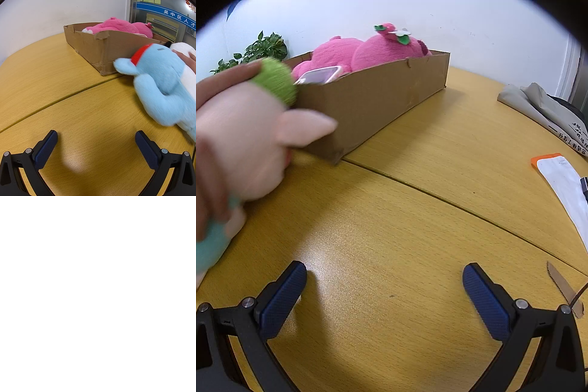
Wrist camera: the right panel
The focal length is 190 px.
farther one between point (524, 275) and the pig plush at (244, 142)	point (524, 275)
depth diff point (376, 123) - point (508, 303)	14 centimetres
point (334, 201) depth estimate	15 centimetres
point (469, 87) camera depth	41 centimetres
depth of point (286, 245)	12 centimetres
camera depth of point (304, 96)	13 centimetres
